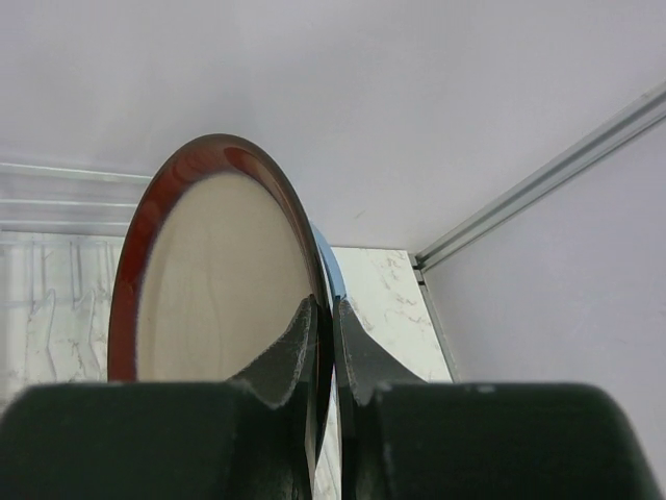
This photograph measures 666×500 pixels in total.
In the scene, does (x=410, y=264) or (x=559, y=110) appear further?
(x=410, y=264)

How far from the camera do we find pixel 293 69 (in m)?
0.314

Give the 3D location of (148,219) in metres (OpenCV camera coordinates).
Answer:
(-0.116, -0.020, 0.258)

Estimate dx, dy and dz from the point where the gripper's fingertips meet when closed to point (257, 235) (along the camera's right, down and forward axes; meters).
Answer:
(-0.035, -0.028, 0.053)

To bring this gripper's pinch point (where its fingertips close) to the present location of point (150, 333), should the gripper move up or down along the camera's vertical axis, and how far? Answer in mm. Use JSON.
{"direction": "down", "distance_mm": 32}

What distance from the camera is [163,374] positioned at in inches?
9.63

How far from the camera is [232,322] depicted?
0.211 m

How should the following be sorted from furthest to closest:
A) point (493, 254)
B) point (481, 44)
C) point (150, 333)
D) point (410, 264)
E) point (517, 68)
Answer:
point (410, 264) → point (493, 254) → point (517, 68) → point (481, 44) → point (150, 333)

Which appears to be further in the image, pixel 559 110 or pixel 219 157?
pixel 559 110

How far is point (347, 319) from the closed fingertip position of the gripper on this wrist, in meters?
0.031

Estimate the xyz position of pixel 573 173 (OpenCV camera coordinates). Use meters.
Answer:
(0.322, -0.103, 0.535)

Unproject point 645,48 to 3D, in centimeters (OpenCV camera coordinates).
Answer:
(30.8, -19.8, 39.5)

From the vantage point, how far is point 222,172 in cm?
22.2

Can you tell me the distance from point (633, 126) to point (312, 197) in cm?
38.8

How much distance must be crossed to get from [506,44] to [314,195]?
0.245 meters

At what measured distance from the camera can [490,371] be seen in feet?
2.081

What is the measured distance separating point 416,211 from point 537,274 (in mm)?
194

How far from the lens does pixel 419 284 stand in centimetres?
70.2

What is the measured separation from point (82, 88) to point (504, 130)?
0.411m

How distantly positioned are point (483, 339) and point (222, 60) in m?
0.553

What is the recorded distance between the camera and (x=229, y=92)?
0.319 meters

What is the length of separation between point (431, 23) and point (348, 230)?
31.7cm

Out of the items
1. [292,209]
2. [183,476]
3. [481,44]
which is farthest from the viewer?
[481,44]

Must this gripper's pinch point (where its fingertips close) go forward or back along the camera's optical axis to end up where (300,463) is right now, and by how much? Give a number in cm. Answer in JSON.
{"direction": "back", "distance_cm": 8.8}

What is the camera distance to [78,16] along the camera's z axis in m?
0.240

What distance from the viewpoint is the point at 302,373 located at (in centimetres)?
8.1

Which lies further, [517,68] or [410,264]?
[410,264]
